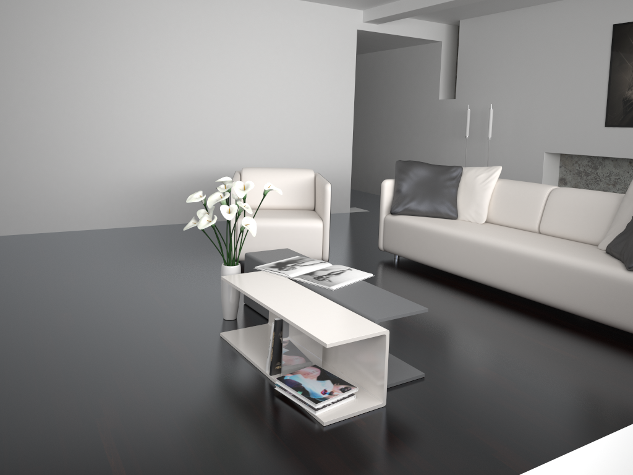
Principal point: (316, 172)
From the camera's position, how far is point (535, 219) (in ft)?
13.1

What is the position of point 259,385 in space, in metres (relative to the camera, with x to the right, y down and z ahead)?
(-0.24, 0.90, 2.31)

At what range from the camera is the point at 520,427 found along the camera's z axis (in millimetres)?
2050

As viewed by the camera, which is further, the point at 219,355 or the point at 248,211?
the point at 248,211

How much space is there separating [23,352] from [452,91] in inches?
247

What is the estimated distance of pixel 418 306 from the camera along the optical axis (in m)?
2.42

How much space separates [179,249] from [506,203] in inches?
106

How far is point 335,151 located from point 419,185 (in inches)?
90.2

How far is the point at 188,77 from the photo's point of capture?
5.66m

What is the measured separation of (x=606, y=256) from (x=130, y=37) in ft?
14.7

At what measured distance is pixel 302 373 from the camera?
2319 millimetres

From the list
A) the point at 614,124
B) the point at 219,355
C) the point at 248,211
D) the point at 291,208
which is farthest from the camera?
the point at 614,124

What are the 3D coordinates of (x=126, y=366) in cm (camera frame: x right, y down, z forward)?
(-85, 87, 244)

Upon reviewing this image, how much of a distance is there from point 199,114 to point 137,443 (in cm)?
422

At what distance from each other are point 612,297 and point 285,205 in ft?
8.35

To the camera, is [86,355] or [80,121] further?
[80,121]

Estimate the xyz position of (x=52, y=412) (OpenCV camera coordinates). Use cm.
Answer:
(-99, 90, 204)

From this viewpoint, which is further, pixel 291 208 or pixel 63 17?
pixel 63 17

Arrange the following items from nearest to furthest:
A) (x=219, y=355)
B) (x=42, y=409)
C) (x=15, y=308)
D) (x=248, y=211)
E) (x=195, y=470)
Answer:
(x=195, y=470)
(x=42, y=409)
(x=219, y=355)
(x=248, y=211)
(x=15, y=308)

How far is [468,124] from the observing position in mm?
6711

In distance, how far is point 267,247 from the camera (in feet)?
13.4

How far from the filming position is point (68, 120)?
16.8 ft

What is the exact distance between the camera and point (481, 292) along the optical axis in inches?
146
